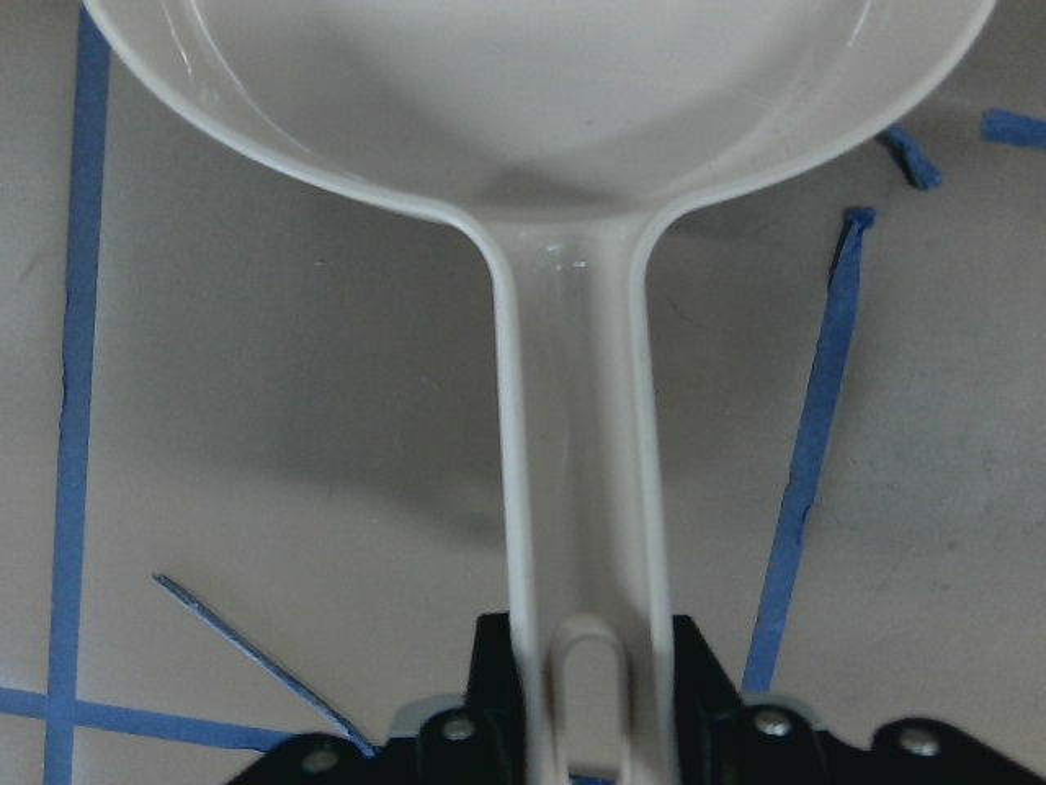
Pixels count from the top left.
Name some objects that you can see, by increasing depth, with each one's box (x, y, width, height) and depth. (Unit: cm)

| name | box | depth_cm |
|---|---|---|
| blue tape strip | [44, 10, 66, 775] | 22.7 |
| blue tape strip | [981, 110, 65, 39] | 22.8 |
| blue tape strip | [881, 124, 62, 66] | 22.9 |
| blue tape strip | [742, 208, 134, 484] | 24.1 |
| blue tape strip | [154, 574, 224, 183] | 25.5 |
| blue tape strip | [0, 687, 47, 33] | 26.1 |
| blue tape strip | [75, 702, 216, 50] | 26.2 |

